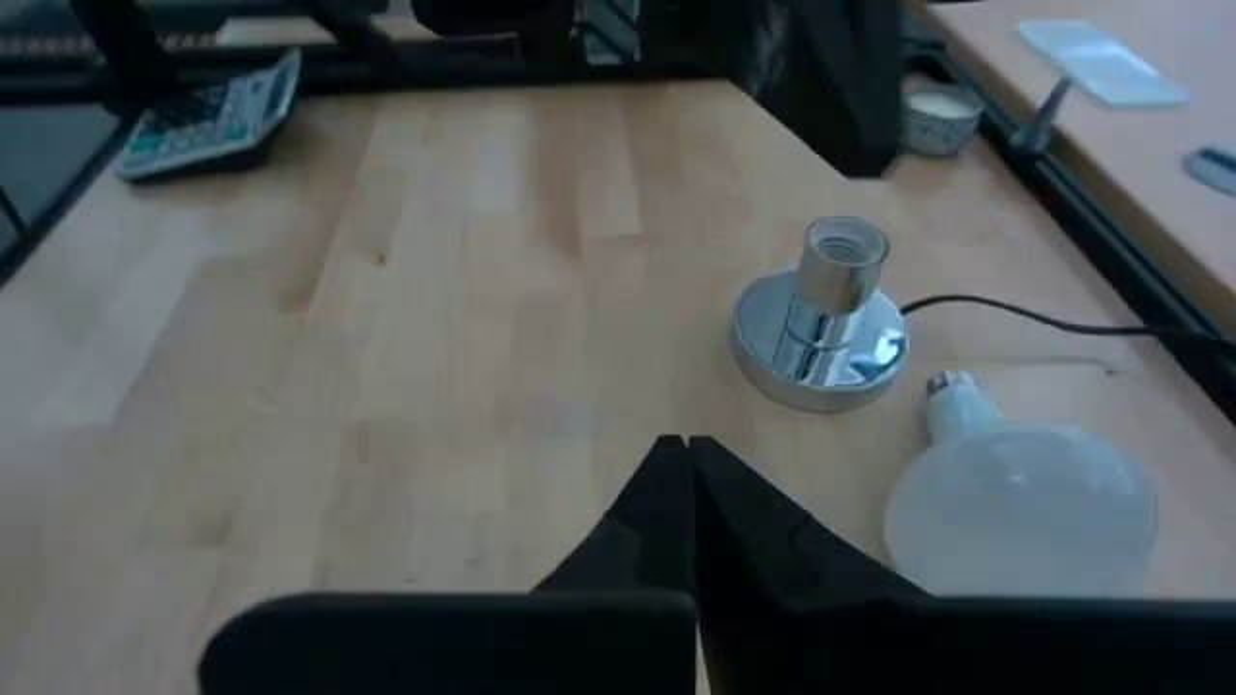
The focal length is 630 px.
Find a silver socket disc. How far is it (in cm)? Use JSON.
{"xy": [821, 342], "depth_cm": 33.7}
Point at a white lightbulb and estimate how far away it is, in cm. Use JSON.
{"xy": [1018, 506], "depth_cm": 29.6}
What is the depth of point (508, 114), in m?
0.543
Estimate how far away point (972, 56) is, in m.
0.636
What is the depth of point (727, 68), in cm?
16.7
